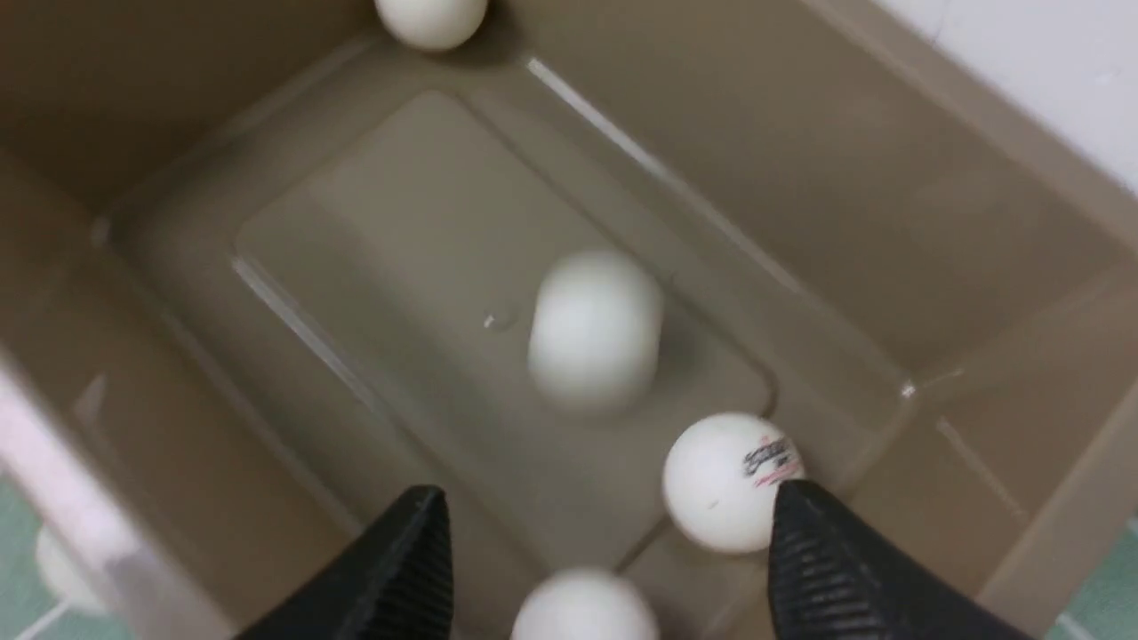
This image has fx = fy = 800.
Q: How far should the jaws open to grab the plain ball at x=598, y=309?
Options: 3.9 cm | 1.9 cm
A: 3.9 cm
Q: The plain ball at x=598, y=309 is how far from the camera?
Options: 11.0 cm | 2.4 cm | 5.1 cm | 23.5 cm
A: 23.5 cm
